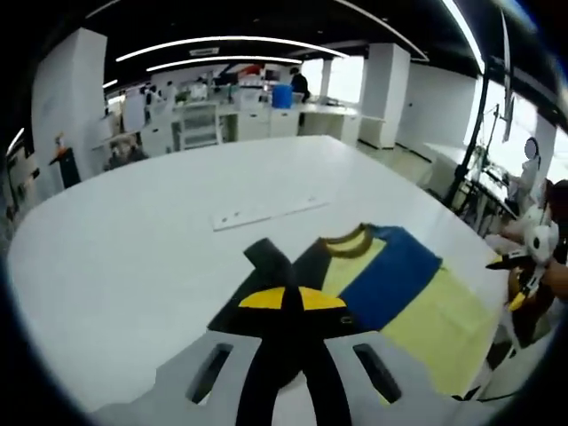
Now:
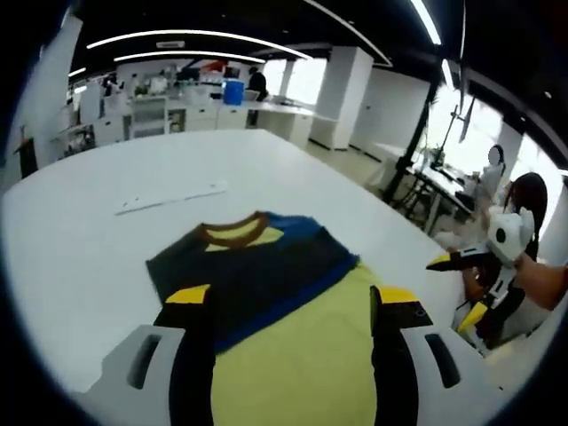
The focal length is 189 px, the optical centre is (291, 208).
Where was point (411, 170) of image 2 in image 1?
[467, 177]
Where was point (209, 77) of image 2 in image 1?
[246, 81]
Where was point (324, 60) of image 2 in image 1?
[361, 58]
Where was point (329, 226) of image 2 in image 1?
[415, 235]
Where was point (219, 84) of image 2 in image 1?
[260, 87]
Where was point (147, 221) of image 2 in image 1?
[259, 237]
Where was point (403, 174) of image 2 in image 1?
[460, 181]
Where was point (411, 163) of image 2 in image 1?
[467, 170]
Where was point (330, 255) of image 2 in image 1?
[423, 260]
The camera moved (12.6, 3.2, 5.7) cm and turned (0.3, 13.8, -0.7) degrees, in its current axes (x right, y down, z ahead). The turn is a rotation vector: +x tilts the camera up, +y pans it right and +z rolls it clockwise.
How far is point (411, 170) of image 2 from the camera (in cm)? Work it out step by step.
Match in image 1: (467, 177)
Lens distortion: too large to triangulate
Depth by eye ≈ 60.6 cm
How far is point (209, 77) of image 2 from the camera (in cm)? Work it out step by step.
Match in image 1: (246, 81)
Lens distortion: too large to triangulate
Depth by eye ≈ 452.4 cm
